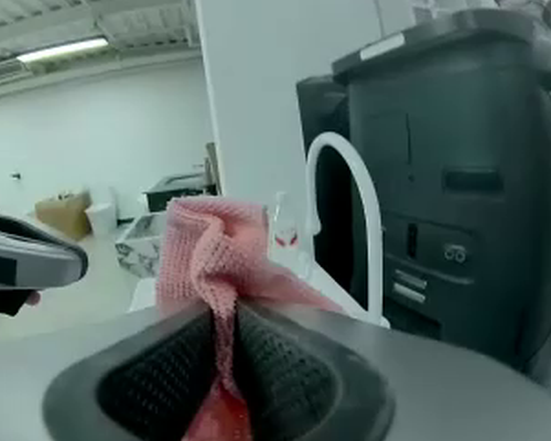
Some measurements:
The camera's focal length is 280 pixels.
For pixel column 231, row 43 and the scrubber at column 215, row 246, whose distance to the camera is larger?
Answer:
Pixel column 231, row 43, I'd say.
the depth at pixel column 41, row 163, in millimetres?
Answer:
Estimated at 3312 mm.
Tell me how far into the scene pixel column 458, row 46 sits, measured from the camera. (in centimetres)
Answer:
45.0 cm or so.
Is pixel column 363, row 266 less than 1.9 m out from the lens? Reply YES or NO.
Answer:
YES
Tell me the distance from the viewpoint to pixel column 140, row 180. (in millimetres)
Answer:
It's roughly 3879 mm from the lens.
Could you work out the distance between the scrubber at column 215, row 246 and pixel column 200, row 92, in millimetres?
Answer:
They're about 4319 mm apart.
